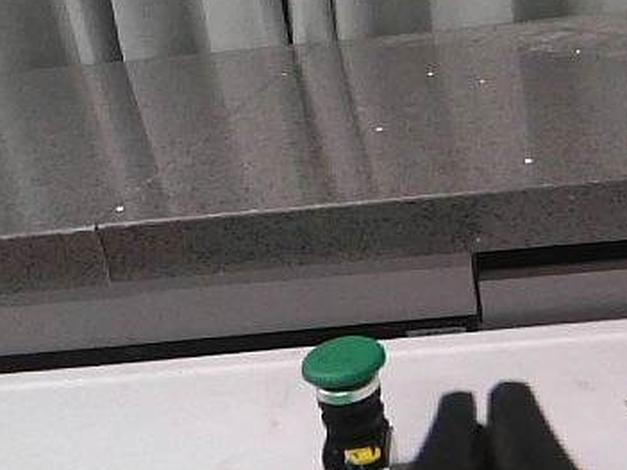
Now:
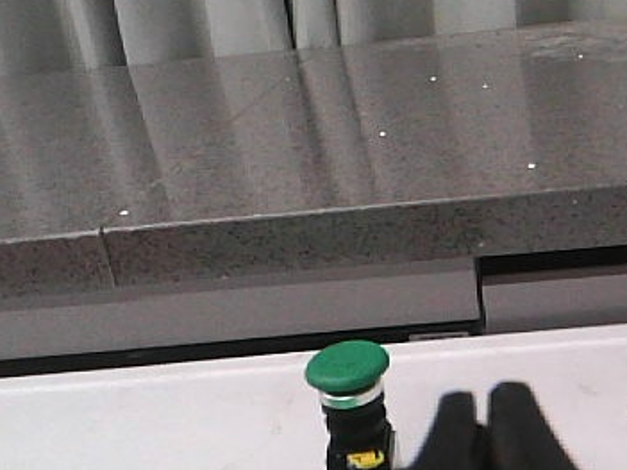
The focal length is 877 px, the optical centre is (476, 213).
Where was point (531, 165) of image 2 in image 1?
[528, 160]
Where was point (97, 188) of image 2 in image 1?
[93, 184]
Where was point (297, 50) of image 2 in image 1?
[294, 46]
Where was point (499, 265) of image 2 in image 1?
[496, 260]
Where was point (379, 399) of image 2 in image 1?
[376, 395]
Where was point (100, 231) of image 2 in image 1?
[96, 227]
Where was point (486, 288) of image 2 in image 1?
[483, 283]
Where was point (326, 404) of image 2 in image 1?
[322, 400]
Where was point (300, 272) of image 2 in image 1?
[297, 268]
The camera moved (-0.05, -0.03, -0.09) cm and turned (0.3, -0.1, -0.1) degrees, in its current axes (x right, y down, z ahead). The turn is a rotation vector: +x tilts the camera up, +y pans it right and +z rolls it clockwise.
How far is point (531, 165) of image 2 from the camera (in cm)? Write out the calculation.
Same point in image 1: (528, 160)
Lens distortion: small
With the camera's turn undone = (528, 160) rotated by (-0.3, 0.1, 0.1) degrees = (530, 165)
Disparity in x = 530 − 531 = -1 px, too small to triangulate
Estimated depth ≈ 57.5 cm
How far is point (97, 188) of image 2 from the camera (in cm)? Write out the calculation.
Same point in image 1: (93, 184)
Lens distortion: small
With the camera's turn undone = (93, 184) rotated by (-0.3, 0.1, 0.1) degrees = (95, 188)
Disparity in x = 95 − 97 = -2 px, too small to triangulate
Estimated depth ≈ 63.0 cm
